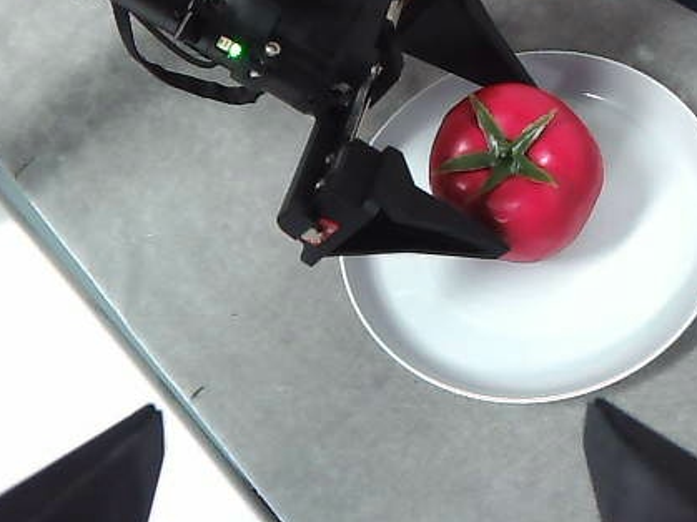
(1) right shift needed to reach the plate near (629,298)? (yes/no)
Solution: yes
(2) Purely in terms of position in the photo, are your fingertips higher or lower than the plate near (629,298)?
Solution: lower
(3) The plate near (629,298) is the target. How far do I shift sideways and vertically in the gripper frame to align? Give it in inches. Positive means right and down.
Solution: [4.6, 2.9]
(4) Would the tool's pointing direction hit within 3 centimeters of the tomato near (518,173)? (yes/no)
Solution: no
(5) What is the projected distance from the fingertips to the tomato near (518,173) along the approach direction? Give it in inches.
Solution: 8.1
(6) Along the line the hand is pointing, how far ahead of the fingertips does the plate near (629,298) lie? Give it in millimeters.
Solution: 207
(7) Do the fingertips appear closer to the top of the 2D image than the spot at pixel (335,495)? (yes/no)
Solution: yes
